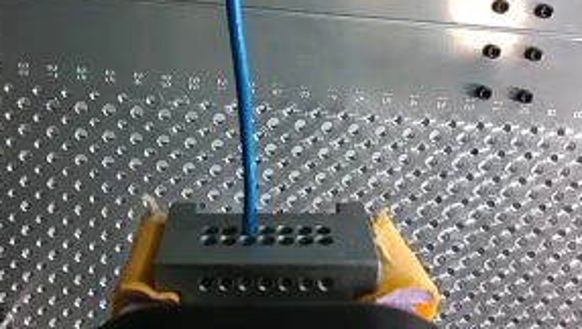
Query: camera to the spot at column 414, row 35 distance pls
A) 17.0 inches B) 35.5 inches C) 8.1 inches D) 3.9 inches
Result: A
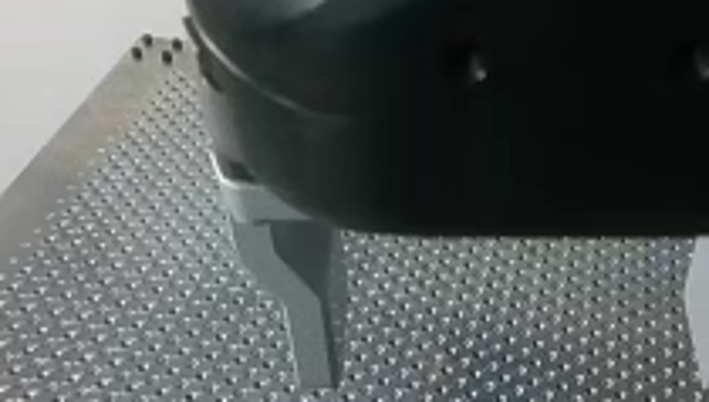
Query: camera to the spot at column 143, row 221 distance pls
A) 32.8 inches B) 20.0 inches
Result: A
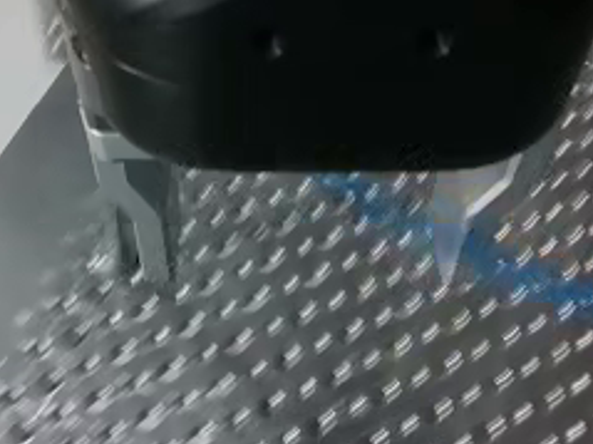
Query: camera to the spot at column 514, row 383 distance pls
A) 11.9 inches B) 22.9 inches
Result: A
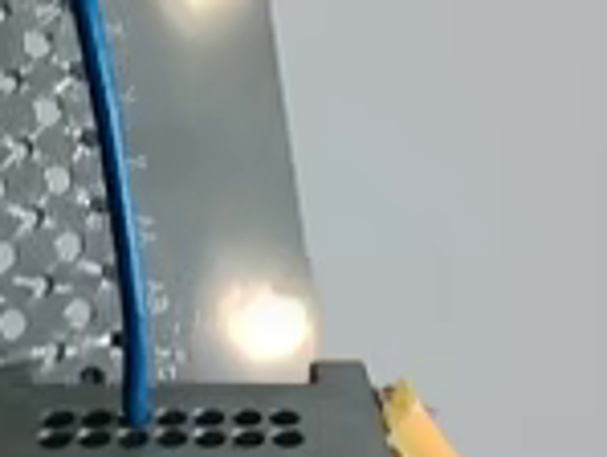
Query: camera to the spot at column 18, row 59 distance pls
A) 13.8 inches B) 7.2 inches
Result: A
